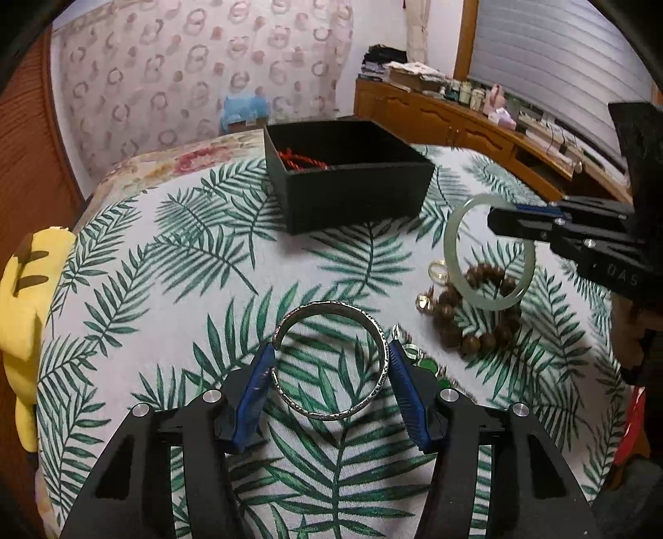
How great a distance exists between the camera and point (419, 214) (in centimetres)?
23.2

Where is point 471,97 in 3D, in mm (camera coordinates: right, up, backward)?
(940, 1236, -1167)

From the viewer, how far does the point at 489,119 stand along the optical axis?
3.322ft

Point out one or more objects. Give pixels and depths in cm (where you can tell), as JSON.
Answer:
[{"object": "wooden bead bracelet", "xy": [477, 315]}, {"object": "wooden sideboard", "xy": [477, 125], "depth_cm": 102.5}, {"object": "yellow plush", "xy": [25, 303]}, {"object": "silver cuff bracelet", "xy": [332, 361]}, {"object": "green-stone chain", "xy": [423, 361]}]

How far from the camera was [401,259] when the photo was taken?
0.629 feet

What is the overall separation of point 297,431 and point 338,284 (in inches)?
3.87

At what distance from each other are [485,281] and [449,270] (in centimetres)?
8.0

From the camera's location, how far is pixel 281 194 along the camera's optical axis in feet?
0.631

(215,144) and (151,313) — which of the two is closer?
(151,313)

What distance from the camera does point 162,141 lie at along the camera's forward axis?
1.401m

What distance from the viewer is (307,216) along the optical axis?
0.621ft

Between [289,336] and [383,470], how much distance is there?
93 millimetres

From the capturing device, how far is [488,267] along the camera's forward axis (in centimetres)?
17.9

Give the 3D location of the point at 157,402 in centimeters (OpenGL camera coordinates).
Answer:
(-10.1, -7.0, -11.0)

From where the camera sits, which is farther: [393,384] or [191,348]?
[191,348]

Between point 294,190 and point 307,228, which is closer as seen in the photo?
point 294,190

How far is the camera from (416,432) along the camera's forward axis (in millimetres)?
69

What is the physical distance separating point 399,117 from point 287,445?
1966 millimetres
